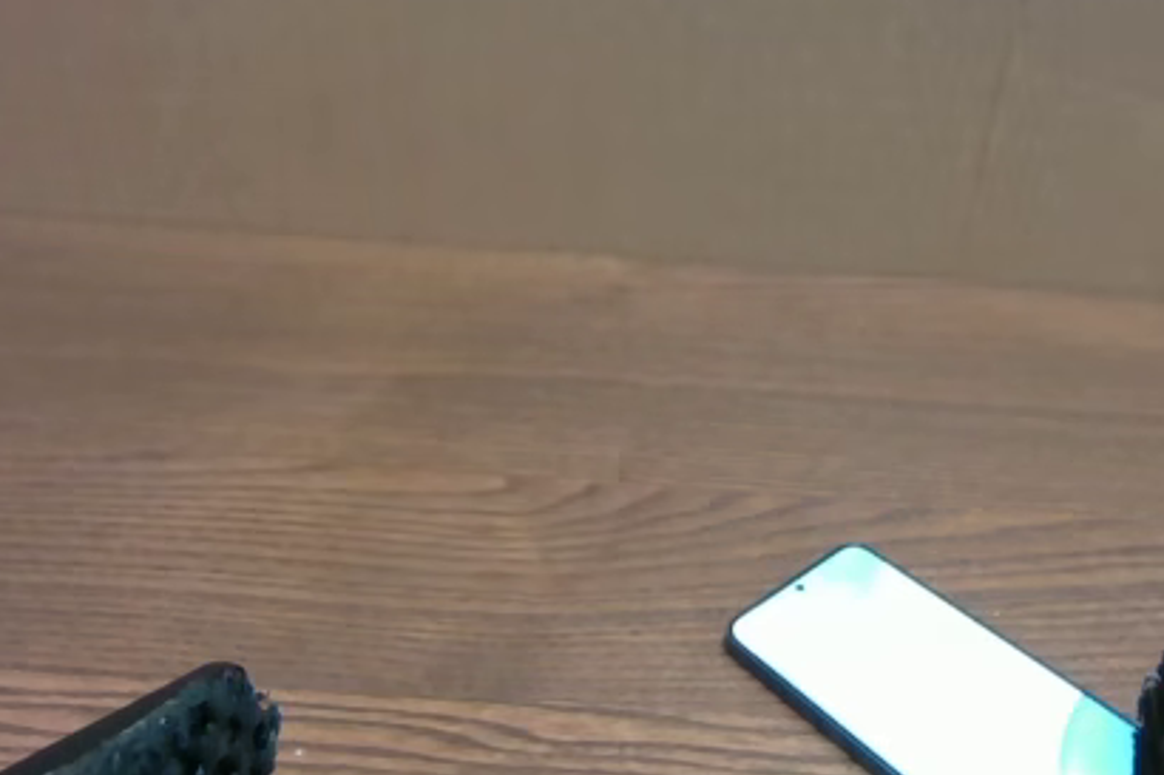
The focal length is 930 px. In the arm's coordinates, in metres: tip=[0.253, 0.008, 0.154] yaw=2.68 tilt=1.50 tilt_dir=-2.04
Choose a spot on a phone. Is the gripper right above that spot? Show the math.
Phone: at (941, 708)
Where the gripper would land: below the picture
Error right in the picture ≈ 0.089 m
Error up in the picture ≈ 0.142 m
Picture right, in the arm's axes = (cos(yaw), sin(yaw)) = (cos(2.68), sin(2.68)) = (-0.895, 0.445)
Picture up, in the arm's axes = (-sin(yaw), cos(yaw)) = (-0.445, -0.895)
Move = error right · picture right + error up · picture up = 0.089 · (-0.895, 0.445) + 0.142 · (-0.445, -0.895) = (-0.143, -0.087) m
Target = tip + move = (0.253, 0.008) + (-0.143, -0.087) = (0.110, -0.079) m
Distance to move = √((-0.143)² + (-0.087)²) = 0.167 m
Lined up (within 0.02 m)? 0.167 ≥ 0.02, so no
